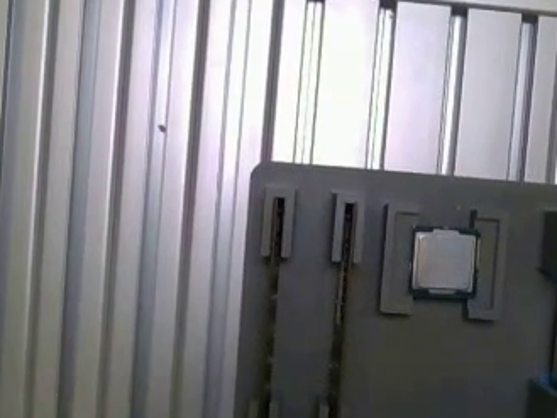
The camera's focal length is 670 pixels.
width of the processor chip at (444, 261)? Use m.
0.033

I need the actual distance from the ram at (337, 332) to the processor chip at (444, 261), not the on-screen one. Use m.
0.067

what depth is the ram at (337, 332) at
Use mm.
356

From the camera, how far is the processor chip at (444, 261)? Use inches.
13.7

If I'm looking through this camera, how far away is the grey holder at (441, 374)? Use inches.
14.3

